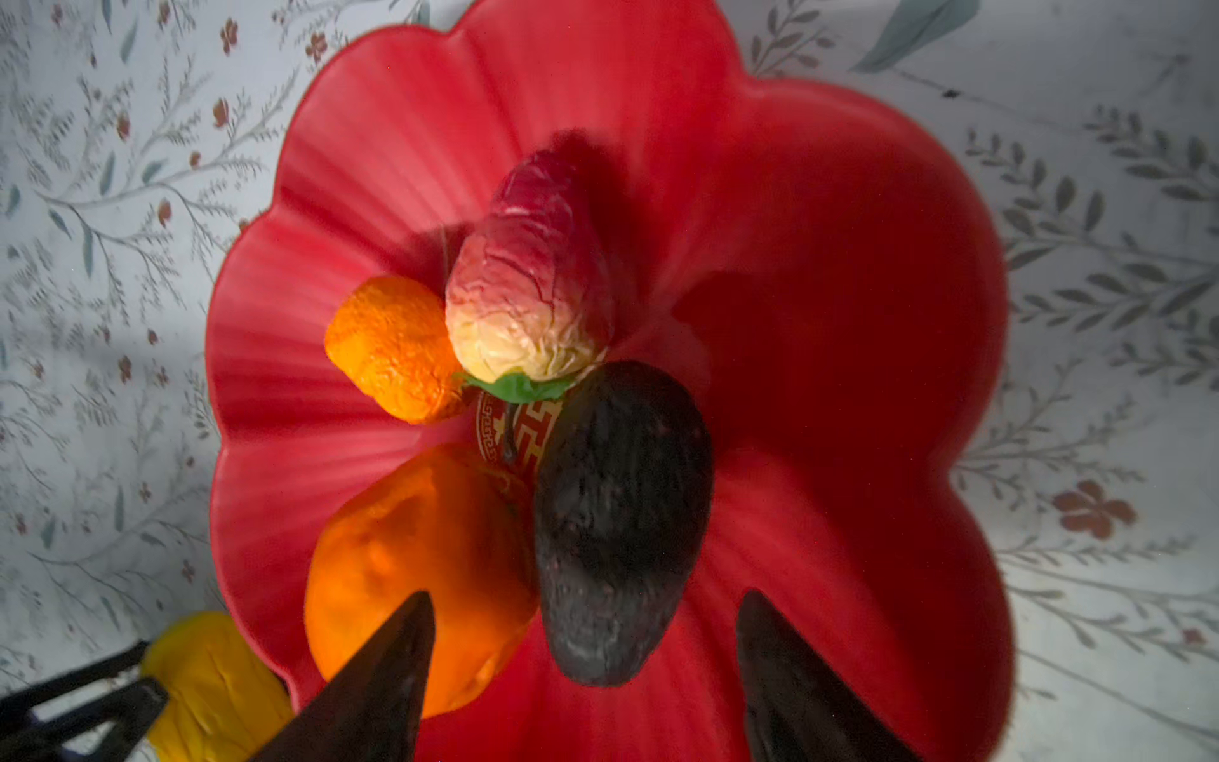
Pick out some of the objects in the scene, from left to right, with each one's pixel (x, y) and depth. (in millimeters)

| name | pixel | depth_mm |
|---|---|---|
| small orange fruit | [389, 336] | 135 |
| small orange fruit | [449, 523] | 123 |
| black avocado | [623, 490] | 104 |
| red flower-shaped plate | [823, 279] | 103 |

